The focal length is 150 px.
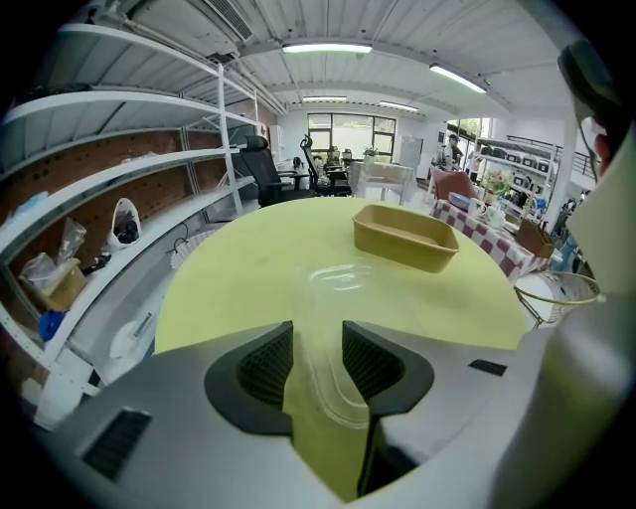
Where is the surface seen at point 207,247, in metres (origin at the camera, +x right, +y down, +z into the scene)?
(-0.221, -0.007, 0.258)

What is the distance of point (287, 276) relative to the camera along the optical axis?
20.1 cm

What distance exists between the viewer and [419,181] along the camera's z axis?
16.517 feet

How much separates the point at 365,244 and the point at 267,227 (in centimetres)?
21.1

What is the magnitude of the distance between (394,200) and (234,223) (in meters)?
3.38

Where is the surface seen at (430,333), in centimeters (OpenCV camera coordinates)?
(11.7, 8.7, 12.4)

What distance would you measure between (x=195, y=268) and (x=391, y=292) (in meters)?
0.30

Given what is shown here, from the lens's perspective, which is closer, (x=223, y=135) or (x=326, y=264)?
(x=326, y=264)

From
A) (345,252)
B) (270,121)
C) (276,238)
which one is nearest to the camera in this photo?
(345,252)

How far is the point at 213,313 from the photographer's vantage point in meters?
0.15

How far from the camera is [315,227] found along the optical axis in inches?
12.57

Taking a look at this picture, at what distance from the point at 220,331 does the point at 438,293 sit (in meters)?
0.27

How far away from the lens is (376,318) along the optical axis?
14.7cm

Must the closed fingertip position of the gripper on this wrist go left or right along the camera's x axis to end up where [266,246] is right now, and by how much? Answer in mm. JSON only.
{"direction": "left", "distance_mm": 101}

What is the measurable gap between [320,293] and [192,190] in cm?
223.1

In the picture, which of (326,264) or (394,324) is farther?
(326,264)

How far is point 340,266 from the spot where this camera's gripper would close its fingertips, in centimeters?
11.3

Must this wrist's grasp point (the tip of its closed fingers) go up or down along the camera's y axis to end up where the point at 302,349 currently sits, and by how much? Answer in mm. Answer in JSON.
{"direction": "down", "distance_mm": 37}

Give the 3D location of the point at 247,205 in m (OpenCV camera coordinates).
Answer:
(-1.207, -0.774, 2.368)

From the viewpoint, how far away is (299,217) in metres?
0.36

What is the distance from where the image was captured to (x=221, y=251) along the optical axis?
0.25m

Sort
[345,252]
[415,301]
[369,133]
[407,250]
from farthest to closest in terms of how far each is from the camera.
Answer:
[369,133]
[345,252]
[407,250]
[415,301]

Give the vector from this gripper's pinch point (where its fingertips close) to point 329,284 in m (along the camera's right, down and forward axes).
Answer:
(0.005, -0.010, 0.079)

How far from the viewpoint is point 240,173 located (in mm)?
2396

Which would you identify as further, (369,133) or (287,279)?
(369,133)

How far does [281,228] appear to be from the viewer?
1.043 feet

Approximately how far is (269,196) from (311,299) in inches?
59.59
